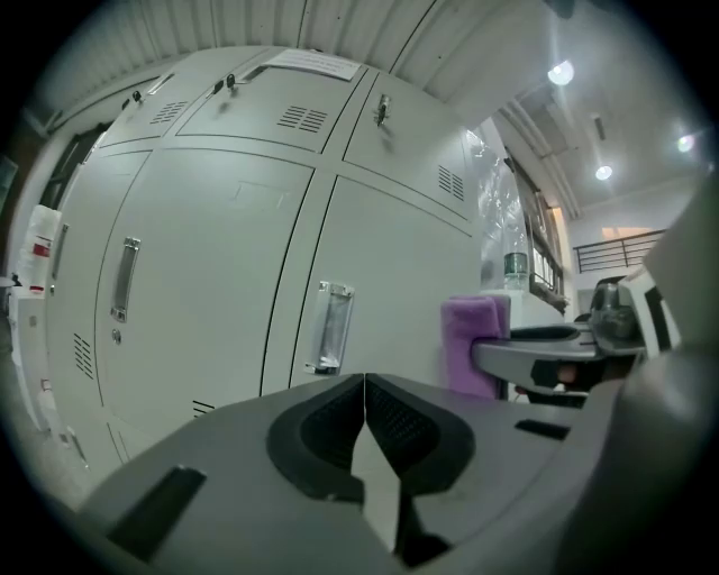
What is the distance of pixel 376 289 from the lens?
21.2 cm

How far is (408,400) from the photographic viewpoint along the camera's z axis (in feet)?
0.23

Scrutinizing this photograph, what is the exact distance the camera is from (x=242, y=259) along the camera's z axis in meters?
0.16

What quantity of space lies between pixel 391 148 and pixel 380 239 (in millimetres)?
181

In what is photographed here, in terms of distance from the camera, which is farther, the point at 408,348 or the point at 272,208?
the point at 408,348

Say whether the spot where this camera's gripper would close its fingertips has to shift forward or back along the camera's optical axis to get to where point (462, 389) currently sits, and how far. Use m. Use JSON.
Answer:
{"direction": "forward", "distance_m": 0.020}

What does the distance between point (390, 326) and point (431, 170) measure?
0.964ft

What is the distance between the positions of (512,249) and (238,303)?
60.7 centimetres

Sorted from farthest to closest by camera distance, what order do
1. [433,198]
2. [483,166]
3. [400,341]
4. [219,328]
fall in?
[483,166] → [433,198] → [400,341] → [219,328]

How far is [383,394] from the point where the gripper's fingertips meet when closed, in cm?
2.6

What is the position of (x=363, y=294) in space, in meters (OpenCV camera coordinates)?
(0.003, 0.008, 0.206)

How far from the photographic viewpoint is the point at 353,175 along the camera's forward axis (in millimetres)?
214

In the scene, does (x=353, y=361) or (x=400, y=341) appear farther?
(x=400, y=341)

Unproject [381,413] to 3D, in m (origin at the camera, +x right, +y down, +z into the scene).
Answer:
(0.012, 0.073, 0.085)

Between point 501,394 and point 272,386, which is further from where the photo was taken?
point 272,386

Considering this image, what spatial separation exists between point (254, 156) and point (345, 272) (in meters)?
0.20

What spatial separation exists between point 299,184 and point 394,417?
0.25 metres

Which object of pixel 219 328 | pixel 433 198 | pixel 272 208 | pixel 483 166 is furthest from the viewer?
pixel 483 166

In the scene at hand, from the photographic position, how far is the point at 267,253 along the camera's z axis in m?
0.17

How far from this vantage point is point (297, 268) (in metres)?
0.18

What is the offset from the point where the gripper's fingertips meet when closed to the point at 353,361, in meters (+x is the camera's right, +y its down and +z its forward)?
(-0.017, 0.036, 0.085)

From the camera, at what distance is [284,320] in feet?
0.57

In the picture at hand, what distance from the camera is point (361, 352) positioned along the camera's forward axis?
0.20 metres

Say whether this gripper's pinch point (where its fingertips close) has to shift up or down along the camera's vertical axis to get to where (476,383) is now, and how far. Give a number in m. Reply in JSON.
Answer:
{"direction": "down", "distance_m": 0.030}

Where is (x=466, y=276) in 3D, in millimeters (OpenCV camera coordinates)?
(186, -20, 269)

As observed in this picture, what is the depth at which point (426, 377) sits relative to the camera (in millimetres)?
228

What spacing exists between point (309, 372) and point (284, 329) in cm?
5.7
